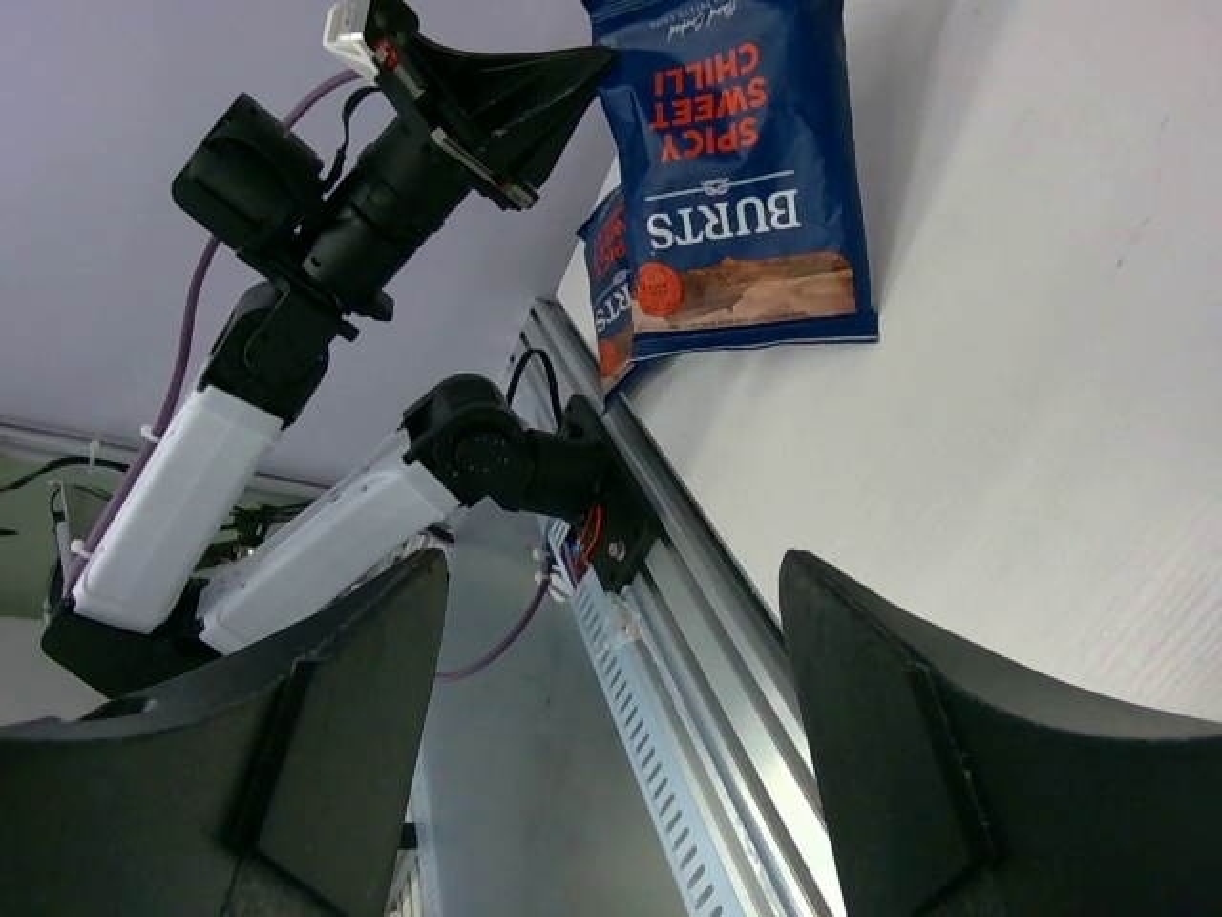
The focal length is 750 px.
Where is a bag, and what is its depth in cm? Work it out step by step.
Location: (722, 94)
Endpoints: (624, 181), (851, 156)
Size in pixels = √((851 - 624)² + (181 - 156)²) = 228 px
Real size ≈ 11.9 cm
Distance = focal length · real size / size in pixels = 750 · 11.9 / 228 = 39.1 cm
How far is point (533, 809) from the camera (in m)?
0.57
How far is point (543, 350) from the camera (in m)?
0.75
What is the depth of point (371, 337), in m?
0.79
